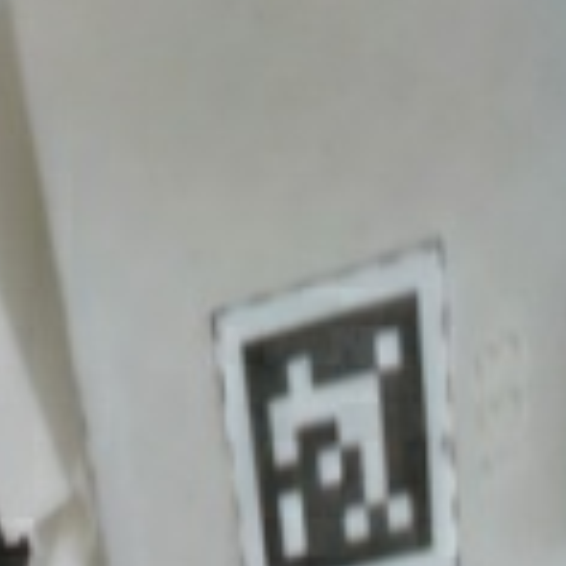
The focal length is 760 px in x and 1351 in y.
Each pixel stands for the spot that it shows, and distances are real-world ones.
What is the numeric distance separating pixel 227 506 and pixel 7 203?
55 mm

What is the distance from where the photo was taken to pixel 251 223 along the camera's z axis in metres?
0.081

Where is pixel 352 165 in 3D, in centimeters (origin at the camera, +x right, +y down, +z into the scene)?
(0.7, -0.7, 8.1)

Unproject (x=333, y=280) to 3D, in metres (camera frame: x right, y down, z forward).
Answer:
(0.005, 0.000, 0.084)

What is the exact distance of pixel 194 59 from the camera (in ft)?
0.249

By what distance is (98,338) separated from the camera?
83 mm

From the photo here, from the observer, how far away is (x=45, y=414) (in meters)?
0.123

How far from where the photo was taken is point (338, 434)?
89 millimetres

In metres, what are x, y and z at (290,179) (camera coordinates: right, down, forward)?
(0.001, -0.006, 0.080)

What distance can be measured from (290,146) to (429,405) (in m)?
0.024

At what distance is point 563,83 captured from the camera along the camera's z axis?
8.1cm

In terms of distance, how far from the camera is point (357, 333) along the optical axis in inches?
3.38

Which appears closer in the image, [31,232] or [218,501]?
[218,501]

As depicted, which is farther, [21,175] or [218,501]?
[21,175]

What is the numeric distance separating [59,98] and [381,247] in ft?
0.116

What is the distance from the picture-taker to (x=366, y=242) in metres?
0.083

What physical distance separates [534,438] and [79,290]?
0.052 m

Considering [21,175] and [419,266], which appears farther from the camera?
[21,175]

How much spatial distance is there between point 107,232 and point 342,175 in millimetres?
25

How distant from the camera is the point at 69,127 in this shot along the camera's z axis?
3.00 inches
